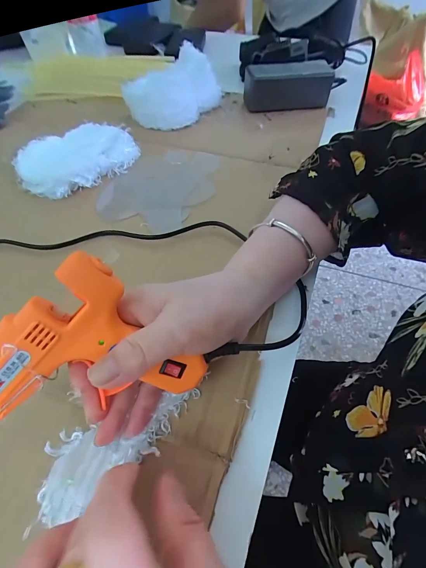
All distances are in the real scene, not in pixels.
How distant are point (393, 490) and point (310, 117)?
0.498 metres

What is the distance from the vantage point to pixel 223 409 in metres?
0.221

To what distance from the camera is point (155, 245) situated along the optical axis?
31.9cm

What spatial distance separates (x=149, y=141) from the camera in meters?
0.455

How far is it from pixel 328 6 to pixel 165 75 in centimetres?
85.5

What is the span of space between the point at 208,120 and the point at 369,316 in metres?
0.983

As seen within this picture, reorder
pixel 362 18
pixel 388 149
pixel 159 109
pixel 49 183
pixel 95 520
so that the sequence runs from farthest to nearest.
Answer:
pixel 362 18
pixel 159 109
pixel 49 183
pixel 388 149
pixel 95 520

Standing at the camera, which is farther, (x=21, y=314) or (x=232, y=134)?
(x=232, y=134)

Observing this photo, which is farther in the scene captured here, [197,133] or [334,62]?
[334,62]

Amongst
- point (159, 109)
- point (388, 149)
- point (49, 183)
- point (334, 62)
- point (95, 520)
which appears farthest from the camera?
point (334, 62)

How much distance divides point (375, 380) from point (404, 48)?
2320mm

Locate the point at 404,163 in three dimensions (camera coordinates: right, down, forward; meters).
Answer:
(0.146, -0.092, 0.231)

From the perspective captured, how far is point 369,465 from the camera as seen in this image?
0.774ft

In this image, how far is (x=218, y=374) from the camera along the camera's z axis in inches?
9.16

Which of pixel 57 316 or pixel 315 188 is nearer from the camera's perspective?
pixel 57 316

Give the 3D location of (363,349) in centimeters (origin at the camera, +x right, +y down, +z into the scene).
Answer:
(53.7, 23.5, 108.4)

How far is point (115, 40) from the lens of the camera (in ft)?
2.633

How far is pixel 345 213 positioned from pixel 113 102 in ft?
1.566

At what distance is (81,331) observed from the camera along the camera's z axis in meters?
0.172

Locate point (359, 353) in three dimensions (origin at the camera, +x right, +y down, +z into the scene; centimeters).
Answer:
(52.0, 24.8, 108.0)

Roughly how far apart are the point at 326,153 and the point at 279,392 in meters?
0.209

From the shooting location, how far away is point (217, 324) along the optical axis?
0.180 m

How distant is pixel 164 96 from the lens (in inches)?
17.69
